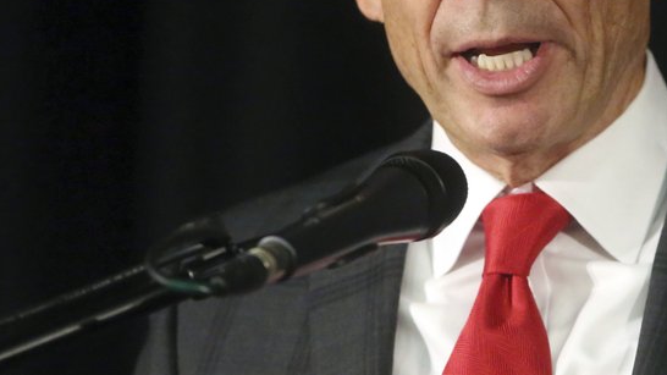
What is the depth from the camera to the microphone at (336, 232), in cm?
428.7
